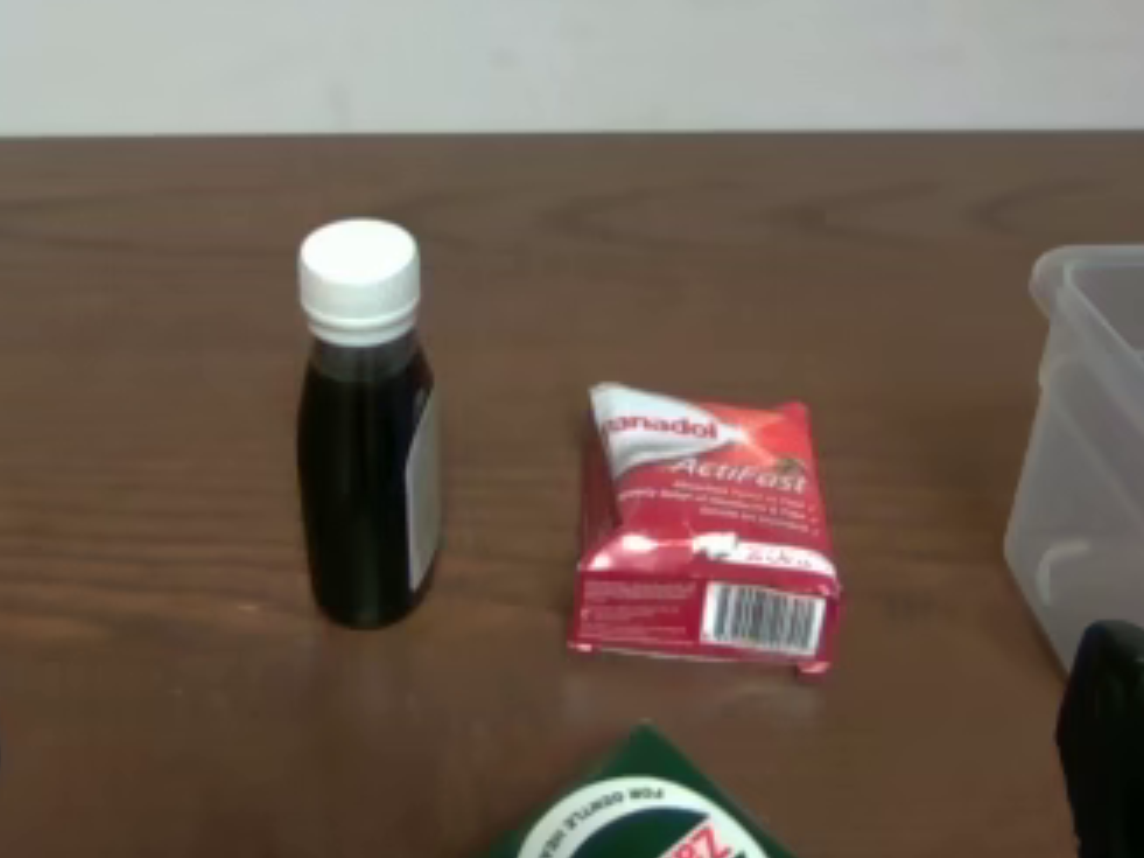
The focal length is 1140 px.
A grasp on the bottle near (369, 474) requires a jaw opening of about 0.036 m.
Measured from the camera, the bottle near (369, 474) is 0.293 m away.
